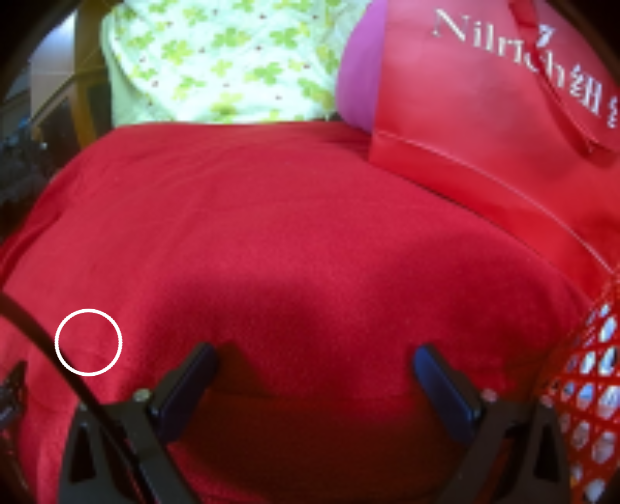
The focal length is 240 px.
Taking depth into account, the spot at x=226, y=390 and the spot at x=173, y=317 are 5 cm apart.
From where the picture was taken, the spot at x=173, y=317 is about 12 cm away.
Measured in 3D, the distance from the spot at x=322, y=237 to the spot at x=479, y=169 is 16 cm.
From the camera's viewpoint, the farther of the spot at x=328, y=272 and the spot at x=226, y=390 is the spot at x=328, y=272.
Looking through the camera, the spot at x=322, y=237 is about 16 cm away.
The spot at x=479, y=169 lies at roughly 16 cm from the camera.
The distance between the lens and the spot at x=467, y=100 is 13 cm.
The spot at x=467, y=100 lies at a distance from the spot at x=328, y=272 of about 19 cm.
